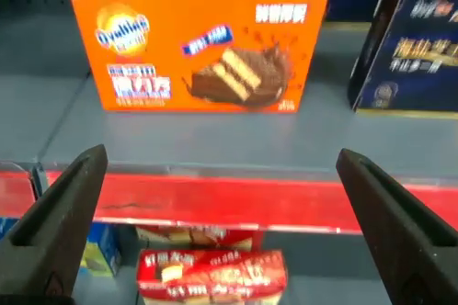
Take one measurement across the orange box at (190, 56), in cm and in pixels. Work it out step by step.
True size ≈ 17.0 cm
Edge pixels: (87, 56), (311, 56)
Size in pixels = 311 - 87 = 224 px
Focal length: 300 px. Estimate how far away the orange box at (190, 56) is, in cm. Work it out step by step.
Distance = focal length · true size / size in pixels = 300 · 17.0 / 224 = 22.8 cm
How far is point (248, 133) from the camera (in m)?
0.248
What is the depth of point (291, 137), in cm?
24.4
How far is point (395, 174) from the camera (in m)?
0.217
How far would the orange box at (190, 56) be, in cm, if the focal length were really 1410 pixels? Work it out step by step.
Distance = focal length · true size / size in pixels = 1410 · 17.0 / 224 = 107.0 cm
